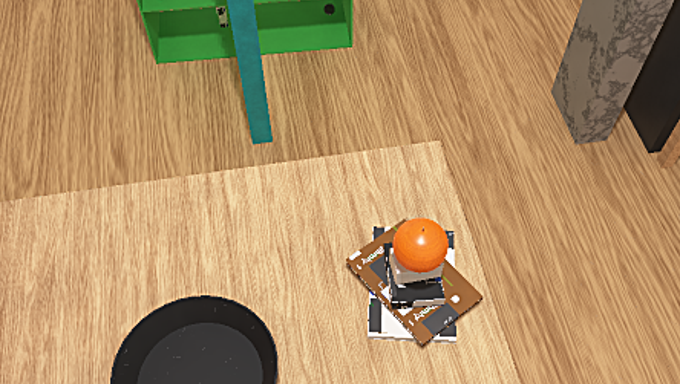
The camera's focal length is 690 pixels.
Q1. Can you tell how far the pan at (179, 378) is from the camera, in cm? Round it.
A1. 103 cm.

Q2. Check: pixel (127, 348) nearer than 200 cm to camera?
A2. Yes.

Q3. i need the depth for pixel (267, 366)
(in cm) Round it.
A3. 103 cm.

